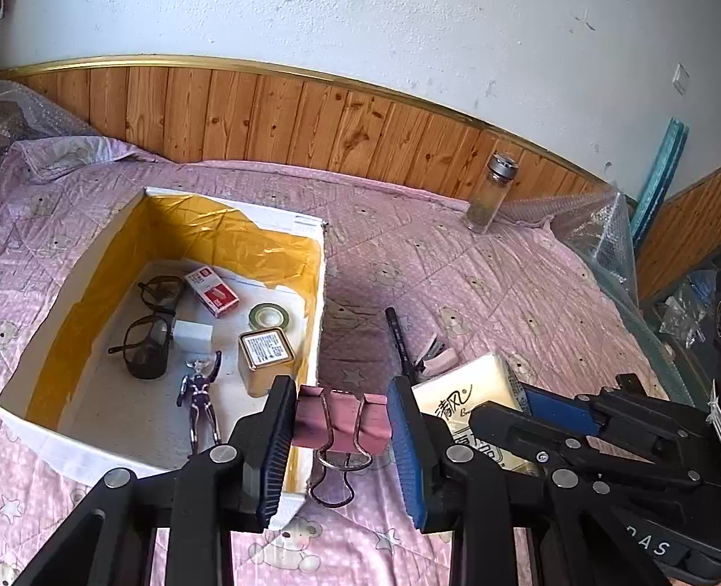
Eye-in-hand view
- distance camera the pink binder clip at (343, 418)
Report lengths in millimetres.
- 119 mm
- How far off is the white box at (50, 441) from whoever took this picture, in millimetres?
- 147 mm
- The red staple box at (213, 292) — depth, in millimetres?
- 412 mm
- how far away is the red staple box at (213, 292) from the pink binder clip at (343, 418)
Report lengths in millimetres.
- 344 mm
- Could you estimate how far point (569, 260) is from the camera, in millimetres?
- 855 mm
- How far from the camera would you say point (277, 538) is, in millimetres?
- 249 mm
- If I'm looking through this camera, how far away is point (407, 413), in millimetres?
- 97 mm
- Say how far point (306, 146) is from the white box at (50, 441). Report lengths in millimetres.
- 699 mm
